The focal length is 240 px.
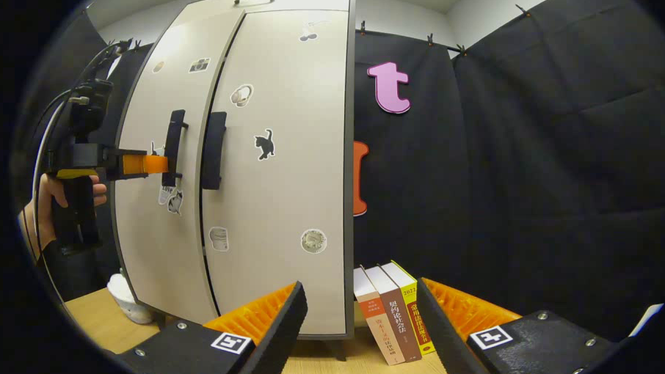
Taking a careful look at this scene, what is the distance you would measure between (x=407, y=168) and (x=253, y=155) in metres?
0.64

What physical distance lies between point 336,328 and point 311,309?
0.07 metres

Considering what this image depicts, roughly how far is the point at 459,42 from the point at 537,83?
1295mm

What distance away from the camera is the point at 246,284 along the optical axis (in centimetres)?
38.3

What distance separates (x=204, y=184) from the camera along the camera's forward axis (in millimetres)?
348

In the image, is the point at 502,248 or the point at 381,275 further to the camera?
the point at 502,248

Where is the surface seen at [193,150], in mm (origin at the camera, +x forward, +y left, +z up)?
(380, 262, 71)

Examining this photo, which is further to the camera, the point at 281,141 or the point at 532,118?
the point at 532,118

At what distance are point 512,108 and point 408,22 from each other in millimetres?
1402

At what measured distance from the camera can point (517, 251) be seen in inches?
24.55

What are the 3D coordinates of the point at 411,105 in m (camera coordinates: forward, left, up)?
(0.886, -0.325, 0.383)

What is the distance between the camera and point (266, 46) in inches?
15.72

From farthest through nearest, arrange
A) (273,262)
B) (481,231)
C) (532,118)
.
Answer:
1. (481,231)
2. (532,118)
3. (273,262)

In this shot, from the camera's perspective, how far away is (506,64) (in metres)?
0.65

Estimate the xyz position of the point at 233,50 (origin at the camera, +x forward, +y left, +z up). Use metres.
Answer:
(0.396, 0.226, 0.326)

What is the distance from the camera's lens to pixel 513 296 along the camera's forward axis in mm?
590

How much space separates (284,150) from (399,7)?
2.08 meters

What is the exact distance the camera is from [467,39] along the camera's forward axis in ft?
4.21

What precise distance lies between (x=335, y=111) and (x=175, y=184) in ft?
1.11

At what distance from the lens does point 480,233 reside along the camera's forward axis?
2.636 ft

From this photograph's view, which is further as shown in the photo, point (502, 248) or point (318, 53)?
point (502, 248)

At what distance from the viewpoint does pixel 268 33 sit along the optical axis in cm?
40.2

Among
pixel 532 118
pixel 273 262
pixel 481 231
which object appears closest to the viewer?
pixel 273 262
